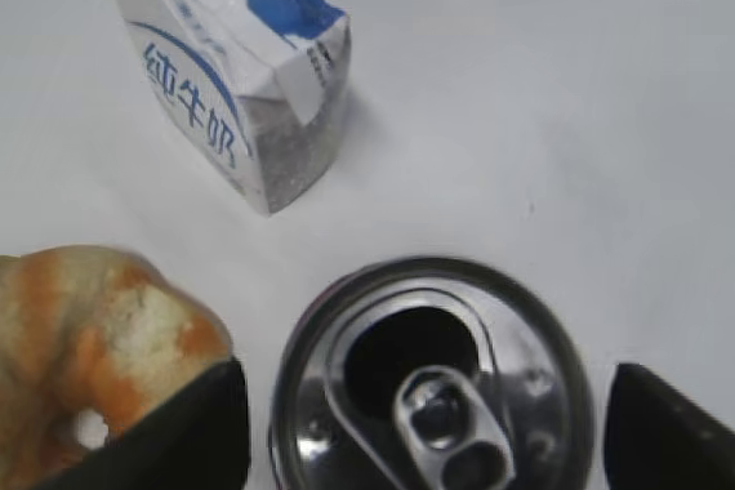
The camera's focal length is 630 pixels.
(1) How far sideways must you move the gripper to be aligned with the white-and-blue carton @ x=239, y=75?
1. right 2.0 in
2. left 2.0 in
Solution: 2
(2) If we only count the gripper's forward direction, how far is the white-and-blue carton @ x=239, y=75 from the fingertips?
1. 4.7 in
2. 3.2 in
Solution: 2
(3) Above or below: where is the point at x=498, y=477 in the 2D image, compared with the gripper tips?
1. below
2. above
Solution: 1
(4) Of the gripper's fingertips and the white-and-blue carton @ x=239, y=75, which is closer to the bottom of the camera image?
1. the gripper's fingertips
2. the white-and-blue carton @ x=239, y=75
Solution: 1
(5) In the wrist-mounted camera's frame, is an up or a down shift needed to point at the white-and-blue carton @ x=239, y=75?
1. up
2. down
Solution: 1
